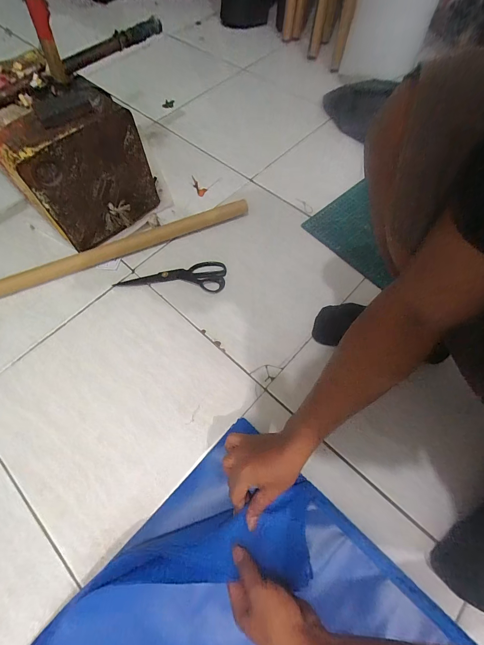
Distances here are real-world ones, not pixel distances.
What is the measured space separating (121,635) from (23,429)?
0.345 meters

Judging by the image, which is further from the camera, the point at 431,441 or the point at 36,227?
the point at 36,227

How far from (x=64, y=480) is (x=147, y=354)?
0.794 ft

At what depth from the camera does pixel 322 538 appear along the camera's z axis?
43.5cm

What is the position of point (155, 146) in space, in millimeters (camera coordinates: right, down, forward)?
(-240, -490, 840)

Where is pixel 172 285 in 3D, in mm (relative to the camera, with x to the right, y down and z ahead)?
(-149, -80, 652)

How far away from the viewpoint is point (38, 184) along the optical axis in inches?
20.93

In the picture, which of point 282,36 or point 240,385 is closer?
point 240,385

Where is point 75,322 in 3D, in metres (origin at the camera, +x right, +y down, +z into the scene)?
(-0.342, 0.000, 0.621)

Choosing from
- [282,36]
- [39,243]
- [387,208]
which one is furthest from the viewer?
[282,36]

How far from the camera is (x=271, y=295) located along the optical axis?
25.78 inches

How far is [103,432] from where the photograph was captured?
20.63 inches

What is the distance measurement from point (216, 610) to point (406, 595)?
259mm

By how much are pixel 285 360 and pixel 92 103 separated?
0.598 m

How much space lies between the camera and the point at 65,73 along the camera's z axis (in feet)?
1.769

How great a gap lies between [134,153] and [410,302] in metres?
0.594

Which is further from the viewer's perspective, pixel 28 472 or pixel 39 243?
pixel 39 243

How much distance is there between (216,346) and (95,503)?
0.323 meters

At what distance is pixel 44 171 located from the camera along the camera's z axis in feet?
1.748

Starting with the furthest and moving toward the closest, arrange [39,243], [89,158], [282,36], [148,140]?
[282,36], [148,140], [39,243], [89,158]

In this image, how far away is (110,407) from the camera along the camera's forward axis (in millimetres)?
542

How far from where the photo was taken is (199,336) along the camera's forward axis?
0.605 metres

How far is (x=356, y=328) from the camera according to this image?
372mm
